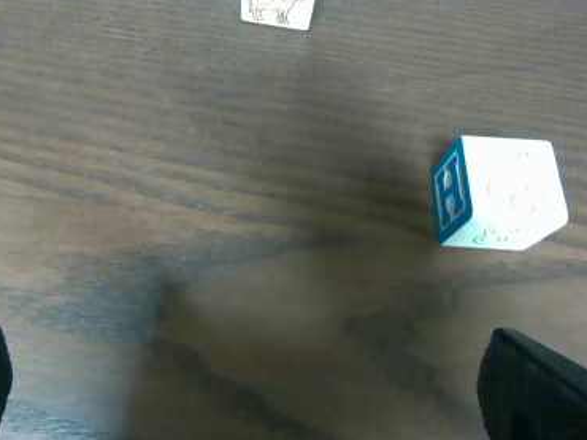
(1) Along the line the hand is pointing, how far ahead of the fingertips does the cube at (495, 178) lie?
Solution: 77 mm
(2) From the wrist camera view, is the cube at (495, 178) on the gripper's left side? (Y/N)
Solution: N
